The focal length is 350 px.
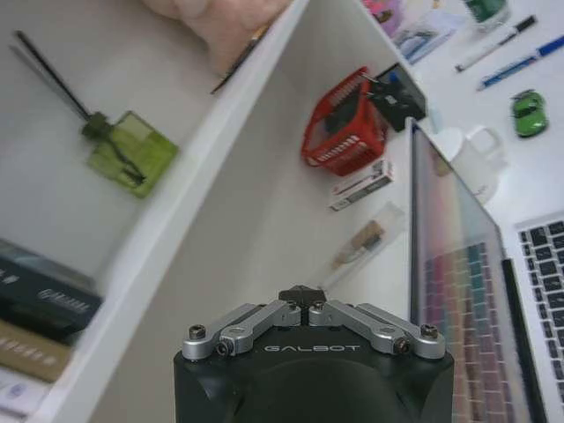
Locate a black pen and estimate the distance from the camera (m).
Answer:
(496,40), 0.683 m

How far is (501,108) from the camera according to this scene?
561mm

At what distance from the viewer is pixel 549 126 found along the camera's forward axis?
0.469 m

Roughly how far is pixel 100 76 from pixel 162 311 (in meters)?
0.361

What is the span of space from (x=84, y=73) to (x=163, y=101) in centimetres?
12.0

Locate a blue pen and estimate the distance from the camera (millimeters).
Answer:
(521,63), 584 millimeters

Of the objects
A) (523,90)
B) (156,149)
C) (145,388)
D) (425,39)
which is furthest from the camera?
(425,39)

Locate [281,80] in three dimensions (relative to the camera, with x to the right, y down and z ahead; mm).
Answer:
(-5, -323, 825)

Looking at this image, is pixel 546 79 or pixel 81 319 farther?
pixel 546 79

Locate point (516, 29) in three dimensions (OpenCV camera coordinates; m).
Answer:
(0.434, -0.348, 0.643)

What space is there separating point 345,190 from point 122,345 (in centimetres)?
58.4

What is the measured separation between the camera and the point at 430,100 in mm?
731

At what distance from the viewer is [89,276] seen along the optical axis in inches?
15.92

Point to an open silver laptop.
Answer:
[449,290]

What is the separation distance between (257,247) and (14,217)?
336mm

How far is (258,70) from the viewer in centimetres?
38.9

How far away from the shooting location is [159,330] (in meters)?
0.443

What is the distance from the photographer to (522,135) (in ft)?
1.602

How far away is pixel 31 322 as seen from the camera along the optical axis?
0.219m

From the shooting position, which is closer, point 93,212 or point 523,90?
point 93,212
